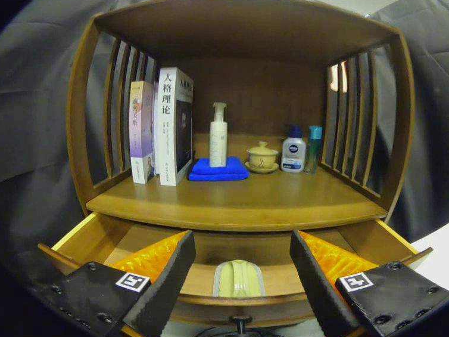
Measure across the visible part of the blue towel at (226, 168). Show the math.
Physical size ~ 12.2 cm
Edges: (192, 170), (245, 168)
Size in pixels = sqrt((245 - 192)**2 + (170 - 168)**2) = 53 px
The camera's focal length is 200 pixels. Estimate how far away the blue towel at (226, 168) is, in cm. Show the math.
Depth = focal length * physical size / size in pixels = 200 * 12.2 / 53 = 46.0 cm
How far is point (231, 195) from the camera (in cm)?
35.2
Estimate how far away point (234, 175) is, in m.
0.436
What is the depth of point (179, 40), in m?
0.364
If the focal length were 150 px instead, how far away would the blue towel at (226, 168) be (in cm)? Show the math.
Depth = focal length * physical size / size in pixels = 150 * 12.2 / 53 = 34.5 cm
